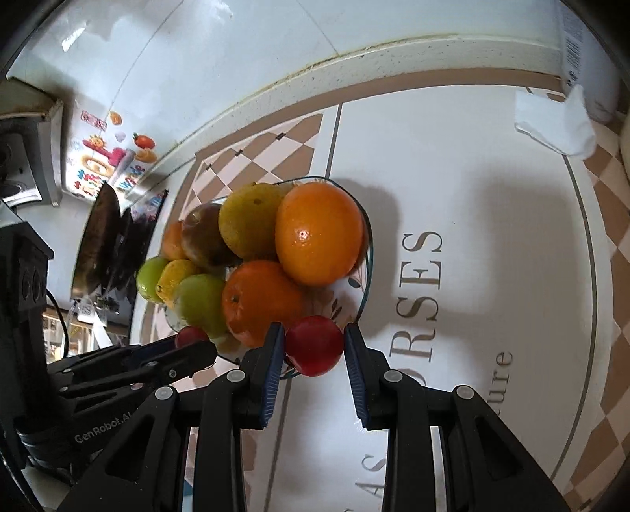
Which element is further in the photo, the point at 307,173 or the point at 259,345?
the point at 307,173

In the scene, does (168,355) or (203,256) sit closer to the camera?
(168,355)

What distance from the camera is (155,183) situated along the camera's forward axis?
0.554 m

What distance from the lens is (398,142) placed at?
7.36 inches

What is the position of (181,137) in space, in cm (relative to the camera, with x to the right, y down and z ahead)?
(-26.7, -26.4, 39.1)

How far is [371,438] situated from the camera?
13.2cm

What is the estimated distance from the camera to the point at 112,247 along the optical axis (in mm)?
393

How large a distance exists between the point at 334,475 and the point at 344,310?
0.132 metres

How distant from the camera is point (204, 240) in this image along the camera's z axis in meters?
0.199

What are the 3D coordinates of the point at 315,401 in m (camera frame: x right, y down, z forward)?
(0.003, 0.100, 0.162)

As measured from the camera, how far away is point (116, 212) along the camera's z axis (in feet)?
1.344

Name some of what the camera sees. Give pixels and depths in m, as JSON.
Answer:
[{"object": "dark pan", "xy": [106, 244], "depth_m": 0.377}]

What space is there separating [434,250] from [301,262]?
90mm

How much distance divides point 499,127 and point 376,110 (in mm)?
128

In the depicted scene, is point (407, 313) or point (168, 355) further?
point (407, 313)

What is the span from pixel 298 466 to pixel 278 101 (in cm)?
42.3

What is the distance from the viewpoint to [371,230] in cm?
17.8

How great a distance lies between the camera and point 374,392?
7.3 centimetres
